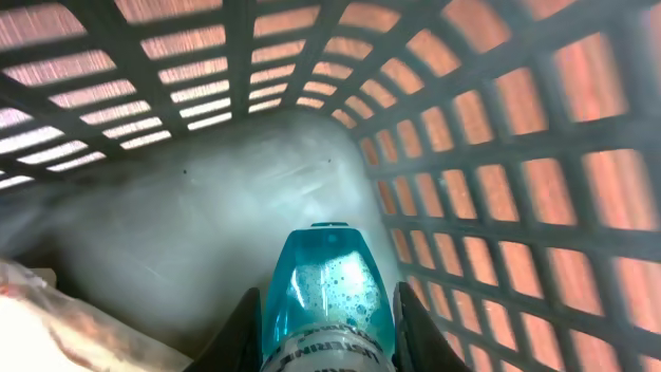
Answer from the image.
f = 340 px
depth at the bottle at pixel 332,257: 0.089 meters.
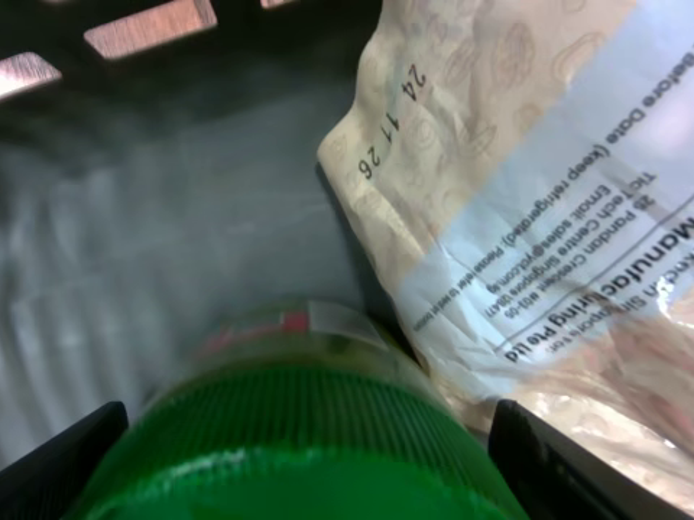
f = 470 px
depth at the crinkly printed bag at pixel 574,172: 0.064 meters.
